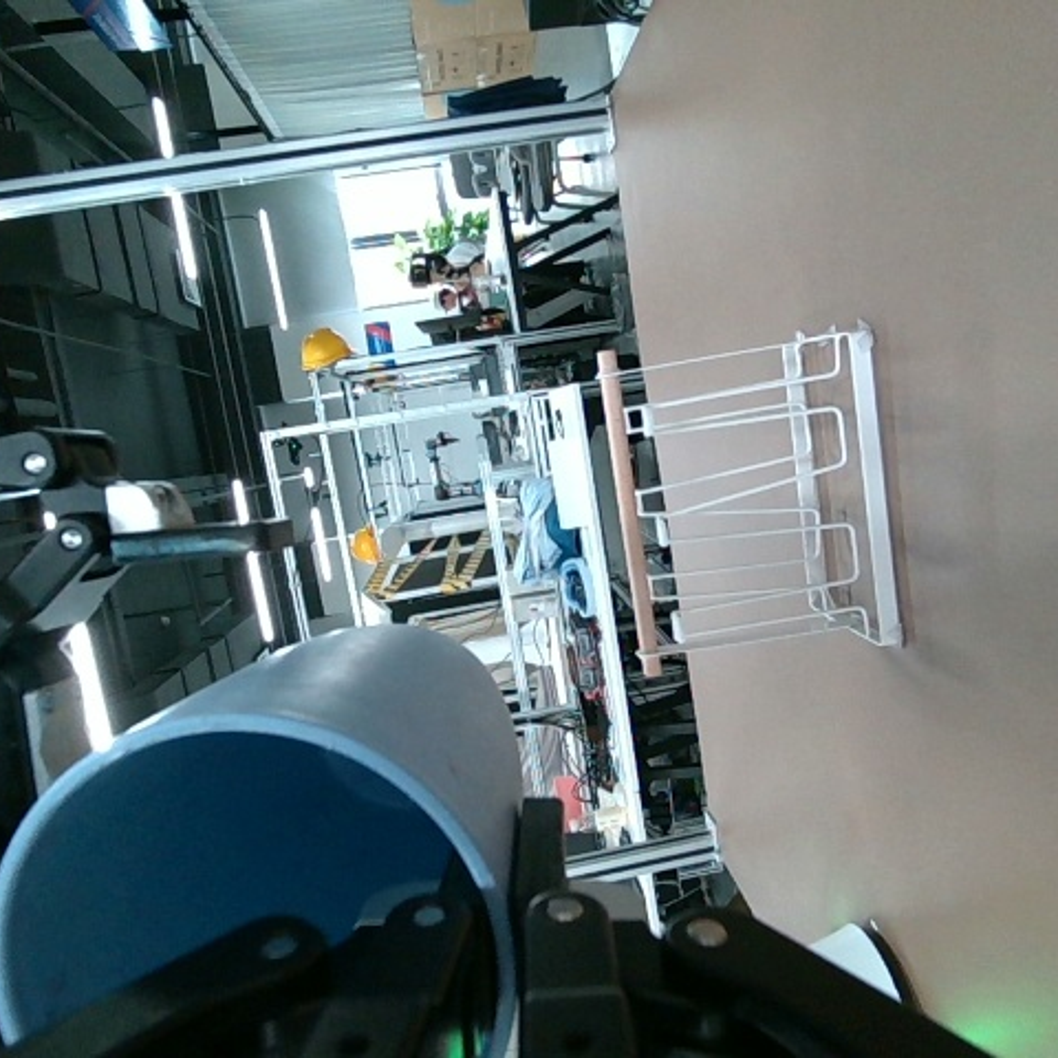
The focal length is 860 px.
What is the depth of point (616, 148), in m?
1.31
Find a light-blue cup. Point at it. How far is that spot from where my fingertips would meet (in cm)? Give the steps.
Where the fingertips would meet: pixel (515, 843), depth ≈ 16.4 cm
Light-blue cup: pixel (318, 783), depth ≈ 20.9 cm
Forward = object depth - fingertip depth = 20.9 - 16.4 = 4.5 cm
Right of the fingertips ≈ -5.2 cm
Down from the fingertips ≈ 0.2 cm
Total distance = sqrt(forward^2 + right^2 + down^2) = sqrt(4.5^2 + (-5.2)^2 + 0.2^2) = 6.9 cm
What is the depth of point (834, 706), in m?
0.79
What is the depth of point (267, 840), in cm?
19.0
